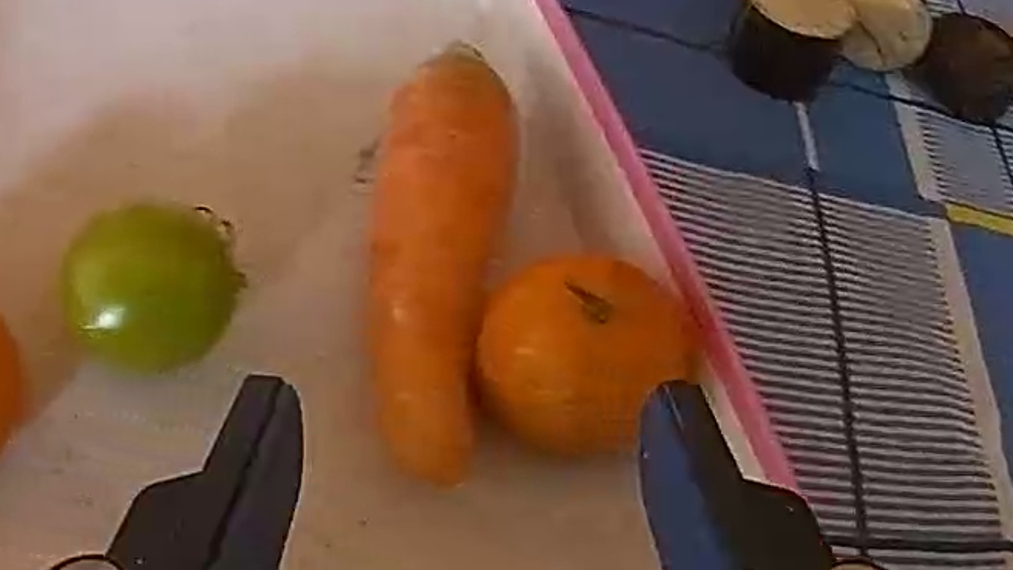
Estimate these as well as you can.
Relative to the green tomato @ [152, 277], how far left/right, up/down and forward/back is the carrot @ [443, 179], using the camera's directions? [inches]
right: 2.0in; up: 0.6in; forward: 1.2in

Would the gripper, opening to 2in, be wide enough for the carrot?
yes

